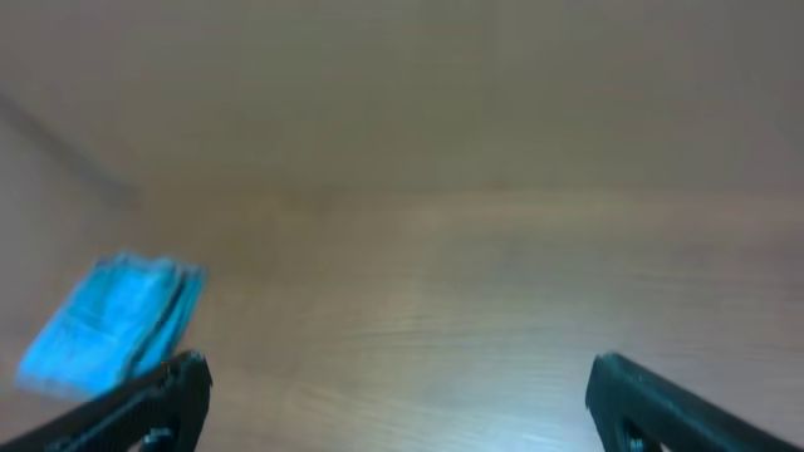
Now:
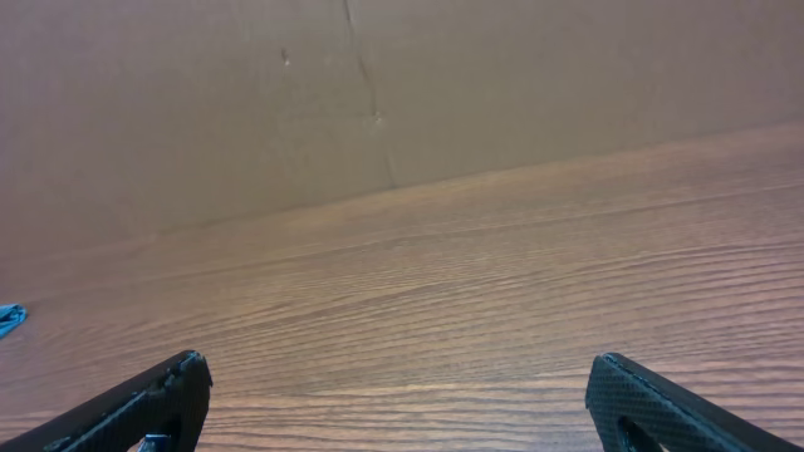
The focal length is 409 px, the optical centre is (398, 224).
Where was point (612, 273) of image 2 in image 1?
[689, 350]
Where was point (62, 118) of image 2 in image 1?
[204, 107]
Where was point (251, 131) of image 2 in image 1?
[378, 134]
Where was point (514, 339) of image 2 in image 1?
hidden
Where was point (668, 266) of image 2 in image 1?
[737, 355]
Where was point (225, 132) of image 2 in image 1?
[353, 132]
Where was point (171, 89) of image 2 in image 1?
[307, 96]
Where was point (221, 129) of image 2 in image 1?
[350, 130]
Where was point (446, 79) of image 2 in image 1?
[575, 115]
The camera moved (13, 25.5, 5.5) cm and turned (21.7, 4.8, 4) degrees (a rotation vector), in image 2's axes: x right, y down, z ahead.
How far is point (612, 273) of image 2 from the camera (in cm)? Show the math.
In image 1: (689, 350)
Lens distortion: small
With the camera's turn undone = (689, 350) rotated by (-21.7, -4.8, -4) degrees = (707, 512)
Disparity in y = 512 - 273 = 239 px
Pixels from centre = 512 - 224 = 288 px
Depth = (focal length × move down - pixels from centre × move ahead) / disparity = (409 × 25.5 - 288 × 5.5) / 239 = (10429.5 - 1584) / 239 = 8845.5 / 239 = 37.0 cm
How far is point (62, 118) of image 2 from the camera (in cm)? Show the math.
In image 1: (204, 107)
Lens distortion: small
With the camera's turn undone = (204, 107) rotated by (-21.7, -4.8, -4) degrees = (164, 279)
Disparity in y = 279 - 118 = 161 px
Pixels from centre = 279 - 224 = 55 px
Depth = (focal length × move down - pixels from centre × move ahead) / disparity = (409 × 25.5 - 55 × 5.5) / 161 = (10429.5 - 302.5) / 161 = 10127 / 161 = 62.9 cm
